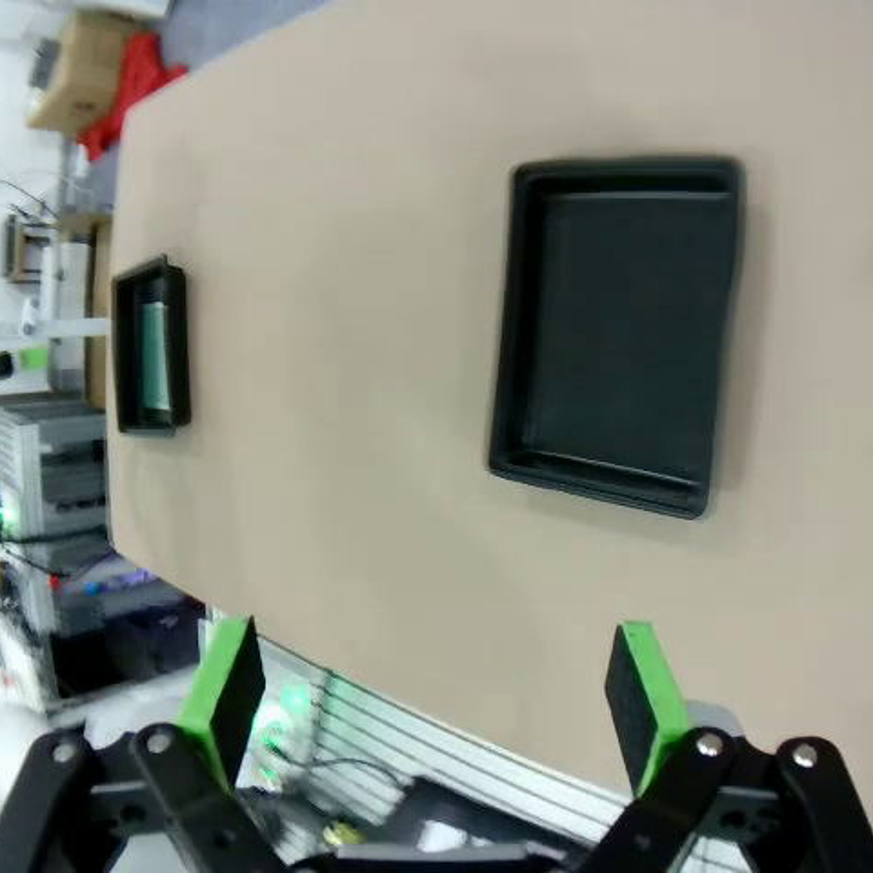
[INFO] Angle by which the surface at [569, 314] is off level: 1 degree
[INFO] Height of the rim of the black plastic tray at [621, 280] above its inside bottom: 3 centimeters
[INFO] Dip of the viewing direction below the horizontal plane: 53 degrees
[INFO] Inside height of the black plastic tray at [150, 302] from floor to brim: 3 centimeters
